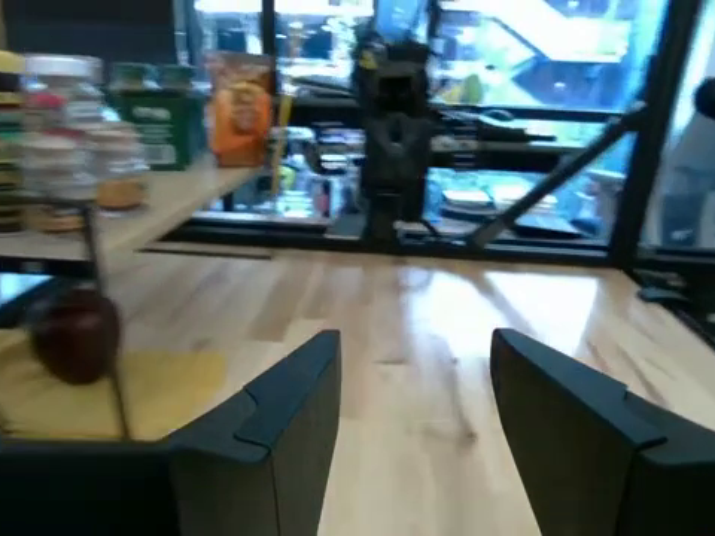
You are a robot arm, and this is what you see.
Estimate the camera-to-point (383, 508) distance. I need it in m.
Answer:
0.303 m
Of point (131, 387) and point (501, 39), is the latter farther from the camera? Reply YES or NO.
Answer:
YES
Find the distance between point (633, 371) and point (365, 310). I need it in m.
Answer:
0.282 m
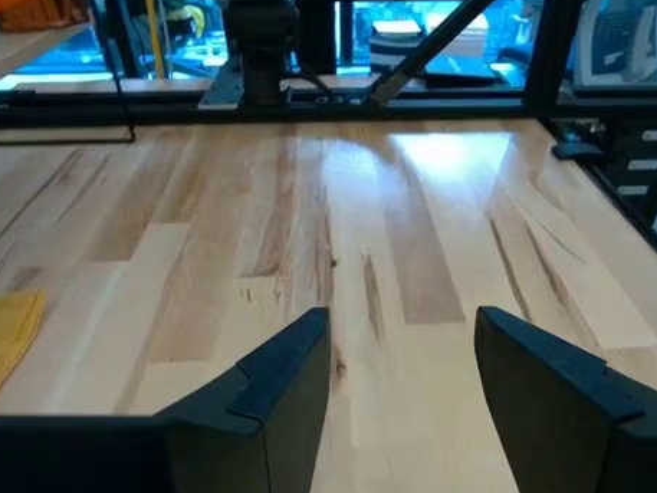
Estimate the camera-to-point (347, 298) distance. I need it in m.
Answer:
0.355 m
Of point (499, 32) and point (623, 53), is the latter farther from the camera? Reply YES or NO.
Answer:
NO
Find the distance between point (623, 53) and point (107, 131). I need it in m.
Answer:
2.089 m
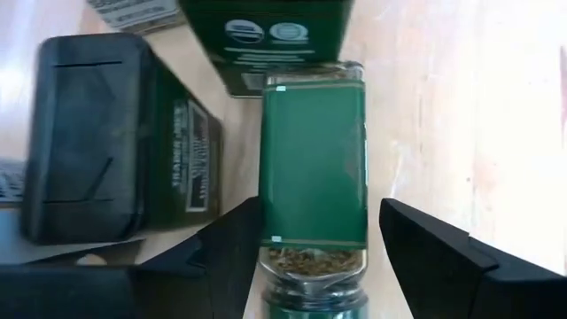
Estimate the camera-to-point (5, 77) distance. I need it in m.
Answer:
0.164 m
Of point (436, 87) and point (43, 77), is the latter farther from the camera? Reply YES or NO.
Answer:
NO
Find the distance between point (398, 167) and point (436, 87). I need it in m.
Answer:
0.049 m
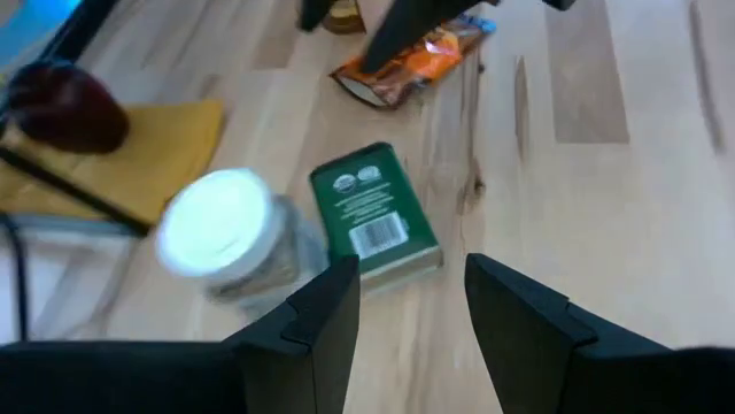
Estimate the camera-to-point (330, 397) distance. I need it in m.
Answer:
0.072 m
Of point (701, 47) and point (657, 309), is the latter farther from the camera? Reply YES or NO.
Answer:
NO
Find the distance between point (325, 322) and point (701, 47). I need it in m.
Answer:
0.334 m
